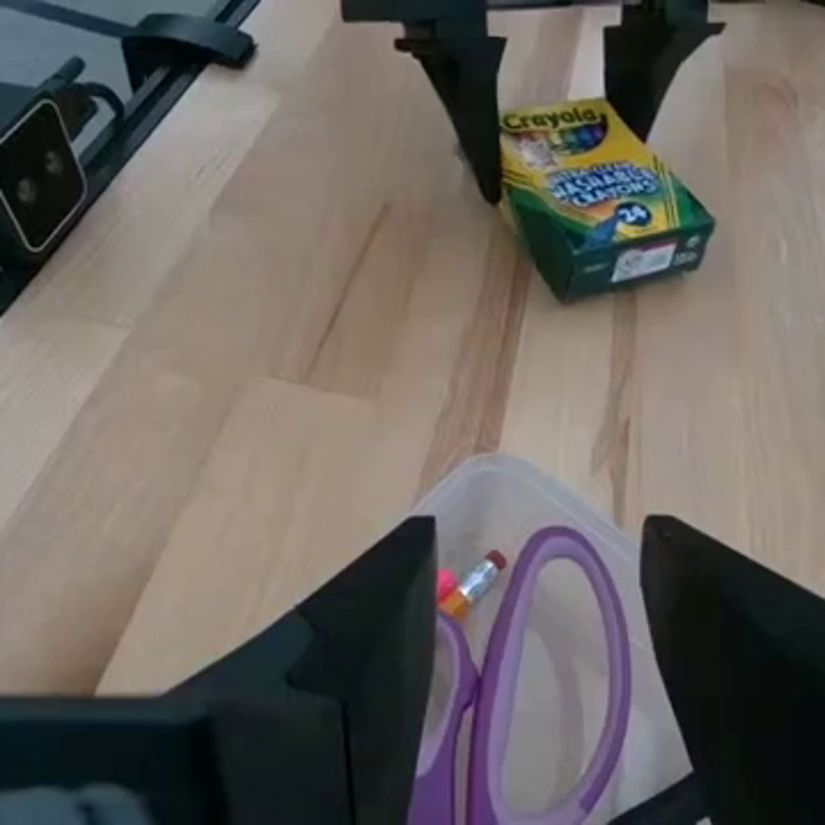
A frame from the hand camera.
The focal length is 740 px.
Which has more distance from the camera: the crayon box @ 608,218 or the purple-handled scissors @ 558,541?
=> the crayon box
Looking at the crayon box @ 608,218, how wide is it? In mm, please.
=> ~74 mm
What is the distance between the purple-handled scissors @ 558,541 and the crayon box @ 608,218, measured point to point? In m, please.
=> ~0.151 m
